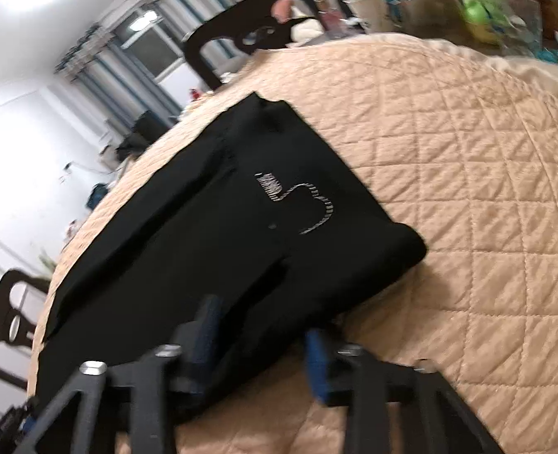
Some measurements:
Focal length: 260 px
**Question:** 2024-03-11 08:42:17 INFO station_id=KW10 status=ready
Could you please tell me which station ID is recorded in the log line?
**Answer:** Station ID KW10

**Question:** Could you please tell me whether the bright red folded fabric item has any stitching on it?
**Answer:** The folded fabric item is actually black, and it has light-coloured stitching on it.

**Question:** What's the distance from my viewpoint to the pants at pixel x=217, y=249?
**Answer:** 15.9 cm.

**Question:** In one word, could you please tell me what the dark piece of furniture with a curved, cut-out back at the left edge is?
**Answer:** Chair

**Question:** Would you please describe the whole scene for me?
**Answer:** A folded black garment with light stitching lies on a peach-coloured quilted cover, with dark gripper fingers in the foreground. Dark chairs stand around the covered surface, and assorted clutter sits along its far side. Striped curtains hang by a window in the background of the room.

**Question:** Pixel x=169, y=263 is how far from the camera?
**Answer:** 18.3 cm.

